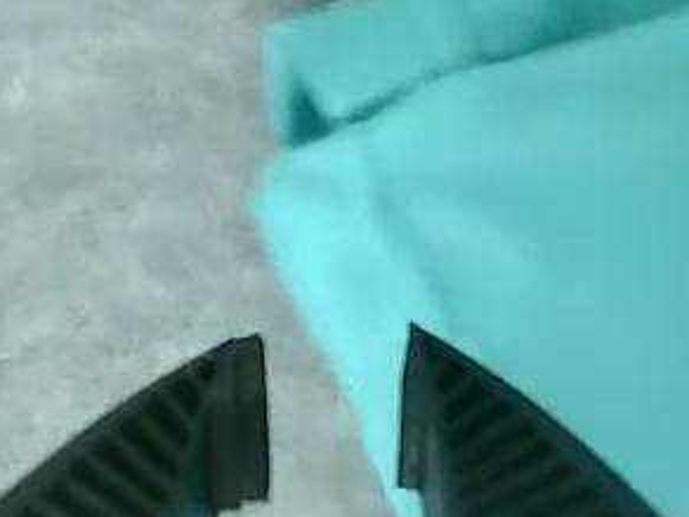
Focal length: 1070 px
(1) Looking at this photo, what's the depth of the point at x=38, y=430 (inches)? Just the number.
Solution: 7.9
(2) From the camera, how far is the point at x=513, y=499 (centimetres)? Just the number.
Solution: 10.4
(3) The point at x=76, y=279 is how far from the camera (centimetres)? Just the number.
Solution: 18.6
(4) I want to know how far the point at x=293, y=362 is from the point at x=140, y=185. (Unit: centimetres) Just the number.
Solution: 4.2
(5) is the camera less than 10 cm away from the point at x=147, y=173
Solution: No
